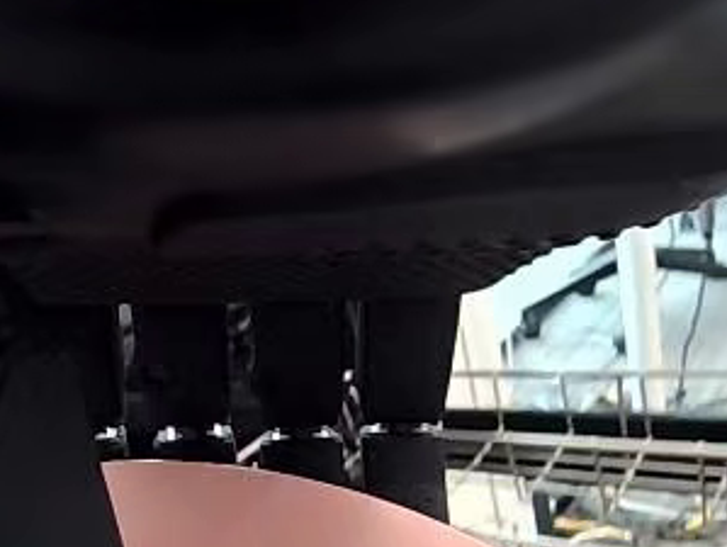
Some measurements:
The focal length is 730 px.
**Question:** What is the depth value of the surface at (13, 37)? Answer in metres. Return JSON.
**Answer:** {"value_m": 0.048}

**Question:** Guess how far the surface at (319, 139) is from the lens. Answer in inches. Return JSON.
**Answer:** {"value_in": 2.2}

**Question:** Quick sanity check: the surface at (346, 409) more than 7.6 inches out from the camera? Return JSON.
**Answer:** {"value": false}

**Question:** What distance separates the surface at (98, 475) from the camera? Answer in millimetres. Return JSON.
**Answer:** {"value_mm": 64}

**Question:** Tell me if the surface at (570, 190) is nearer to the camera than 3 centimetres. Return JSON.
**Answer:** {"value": false}

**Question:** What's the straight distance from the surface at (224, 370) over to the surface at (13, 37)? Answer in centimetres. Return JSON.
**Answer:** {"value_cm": 9.0}

